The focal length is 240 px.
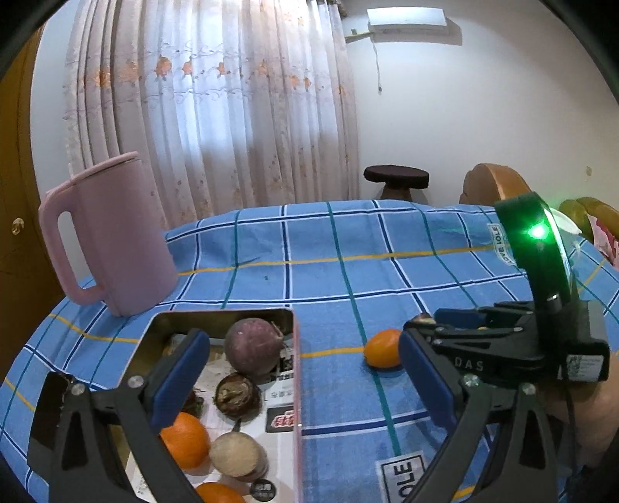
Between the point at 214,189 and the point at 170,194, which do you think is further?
the point at 214,189

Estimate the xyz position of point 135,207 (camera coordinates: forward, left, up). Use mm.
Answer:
(245, 217, 75)

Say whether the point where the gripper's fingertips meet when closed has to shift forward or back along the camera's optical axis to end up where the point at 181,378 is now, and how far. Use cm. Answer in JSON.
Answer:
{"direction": "back", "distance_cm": 5.4}

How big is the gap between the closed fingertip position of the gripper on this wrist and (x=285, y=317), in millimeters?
79

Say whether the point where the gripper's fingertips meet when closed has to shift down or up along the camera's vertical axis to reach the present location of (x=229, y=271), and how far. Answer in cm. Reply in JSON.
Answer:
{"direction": "up", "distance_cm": 2.5}

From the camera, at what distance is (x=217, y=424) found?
0.495 feet

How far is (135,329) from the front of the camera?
245mm

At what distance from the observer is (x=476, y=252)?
32.4 cm

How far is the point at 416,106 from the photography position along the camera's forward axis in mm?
1787

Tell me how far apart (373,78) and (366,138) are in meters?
0.711

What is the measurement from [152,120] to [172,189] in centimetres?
32.5

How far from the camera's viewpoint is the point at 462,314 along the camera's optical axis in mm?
178

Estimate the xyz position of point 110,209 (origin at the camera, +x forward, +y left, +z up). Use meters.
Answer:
(0.215, 0.238, 0.068)

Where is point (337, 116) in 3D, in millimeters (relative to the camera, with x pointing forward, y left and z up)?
(1814, -310, 1332)

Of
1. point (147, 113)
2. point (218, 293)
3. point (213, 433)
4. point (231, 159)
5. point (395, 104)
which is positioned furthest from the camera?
point (395, 104)

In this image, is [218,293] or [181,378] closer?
[181,378]

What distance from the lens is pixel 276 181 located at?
1.332 metres

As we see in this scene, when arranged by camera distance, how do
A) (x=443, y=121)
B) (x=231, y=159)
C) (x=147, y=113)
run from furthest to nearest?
1. (x=443, y=121)
2. (x=231, y=159)
3. (x=147, y=113)

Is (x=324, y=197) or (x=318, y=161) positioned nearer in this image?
(x=318, y=161)

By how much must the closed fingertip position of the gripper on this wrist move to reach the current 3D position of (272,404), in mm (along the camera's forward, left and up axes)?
(37, 24, -79)

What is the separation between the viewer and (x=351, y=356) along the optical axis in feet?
0.672

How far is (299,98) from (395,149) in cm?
125.4

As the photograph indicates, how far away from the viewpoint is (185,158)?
0.867 metres

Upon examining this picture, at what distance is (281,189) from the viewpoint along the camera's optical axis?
53.66 inches

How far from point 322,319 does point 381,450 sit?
0.501 feet

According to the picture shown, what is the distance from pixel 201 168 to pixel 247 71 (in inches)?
25.73

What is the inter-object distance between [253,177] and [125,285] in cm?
115.5
